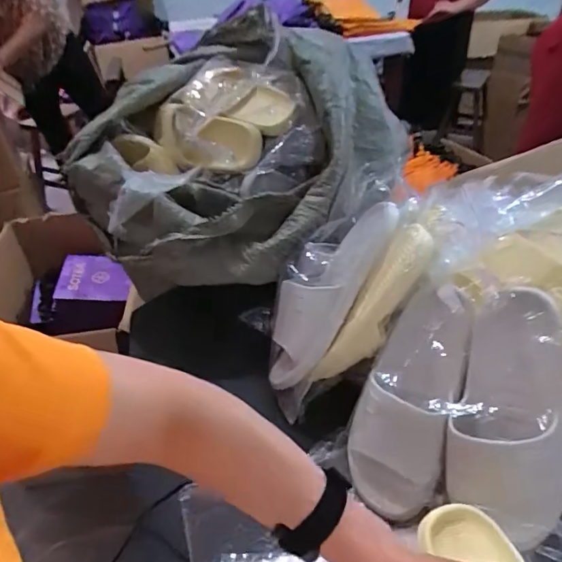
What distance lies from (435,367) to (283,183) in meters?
0.369

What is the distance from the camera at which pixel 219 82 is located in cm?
75.0

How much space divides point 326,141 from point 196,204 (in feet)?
0.933

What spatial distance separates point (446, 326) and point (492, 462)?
138 millimetres

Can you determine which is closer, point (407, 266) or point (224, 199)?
point (407, 266)

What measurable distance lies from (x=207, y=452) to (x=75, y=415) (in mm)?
111

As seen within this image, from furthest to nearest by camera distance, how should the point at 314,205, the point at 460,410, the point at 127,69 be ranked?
1. the point at 127,69
2. the point at 314,205
3. the point at 460,410

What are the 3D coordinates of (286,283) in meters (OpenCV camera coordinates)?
(0.007, 0.003, 0.624)

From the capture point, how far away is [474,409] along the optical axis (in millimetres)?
454

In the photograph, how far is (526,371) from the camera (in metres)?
0.450

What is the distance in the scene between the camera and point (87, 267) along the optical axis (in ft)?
4.989

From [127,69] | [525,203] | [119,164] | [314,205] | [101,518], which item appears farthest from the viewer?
[127,69]

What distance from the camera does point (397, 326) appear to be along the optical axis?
0.532 m

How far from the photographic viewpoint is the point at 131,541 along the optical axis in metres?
0.511

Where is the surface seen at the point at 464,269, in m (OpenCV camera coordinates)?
(0.204, -0.012, 0.519)

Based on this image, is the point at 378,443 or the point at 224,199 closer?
the point at 378,443

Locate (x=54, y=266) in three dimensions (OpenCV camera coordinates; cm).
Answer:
(-78.0, -5.0, 160.8)

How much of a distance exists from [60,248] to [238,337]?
3.490 ft

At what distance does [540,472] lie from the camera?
0.430 metres

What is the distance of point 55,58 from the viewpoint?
2.168 metres

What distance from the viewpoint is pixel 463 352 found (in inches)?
19.17

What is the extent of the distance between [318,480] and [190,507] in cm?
22.1

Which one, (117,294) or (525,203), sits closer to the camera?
(525,203)
